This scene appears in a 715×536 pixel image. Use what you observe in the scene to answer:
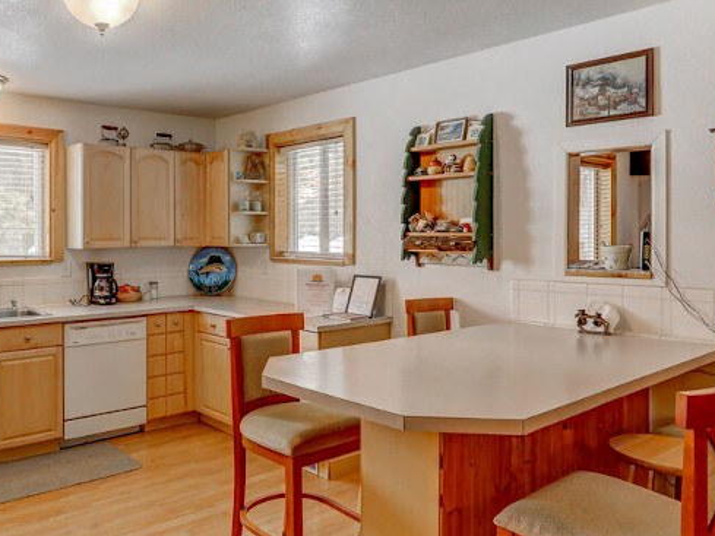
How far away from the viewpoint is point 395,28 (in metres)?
3.19

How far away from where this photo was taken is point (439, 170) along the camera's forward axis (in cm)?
381

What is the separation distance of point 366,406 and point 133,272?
3819mm

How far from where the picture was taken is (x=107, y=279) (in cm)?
473

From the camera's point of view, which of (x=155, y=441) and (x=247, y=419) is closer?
(x=247, y=419)

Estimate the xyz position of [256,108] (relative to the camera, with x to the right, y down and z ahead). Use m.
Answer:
(-0.85, -1.34, 5.16)

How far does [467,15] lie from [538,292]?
57.8 inches

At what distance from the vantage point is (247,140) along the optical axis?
503 centimetres

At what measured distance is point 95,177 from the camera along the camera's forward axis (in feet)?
14.7

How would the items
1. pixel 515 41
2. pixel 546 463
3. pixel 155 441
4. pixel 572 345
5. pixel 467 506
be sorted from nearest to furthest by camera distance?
pixel 467 506 → pixel 546 463 → pixel 572 345 → pixel 515 41 → pixel 155 441

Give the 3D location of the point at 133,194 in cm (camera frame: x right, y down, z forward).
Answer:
(-175, -57, 474)

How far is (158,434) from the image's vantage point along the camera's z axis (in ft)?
14.9

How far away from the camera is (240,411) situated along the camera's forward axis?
2.60 m

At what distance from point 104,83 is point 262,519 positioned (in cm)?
298

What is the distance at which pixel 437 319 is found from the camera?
11.6ft

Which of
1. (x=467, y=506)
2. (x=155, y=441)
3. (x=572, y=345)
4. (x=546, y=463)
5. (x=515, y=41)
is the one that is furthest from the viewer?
(x=155, y=441)

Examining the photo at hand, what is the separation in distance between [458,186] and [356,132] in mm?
941

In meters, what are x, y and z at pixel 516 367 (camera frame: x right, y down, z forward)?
(0.56, 0.35, 2.34)

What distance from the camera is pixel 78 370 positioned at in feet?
13.5

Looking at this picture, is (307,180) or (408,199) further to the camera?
(307,180)

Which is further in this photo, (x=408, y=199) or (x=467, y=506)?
(x=408, y=199)

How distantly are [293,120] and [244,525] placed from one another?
3158mm

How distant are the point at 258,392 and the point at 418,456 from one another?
1.02m
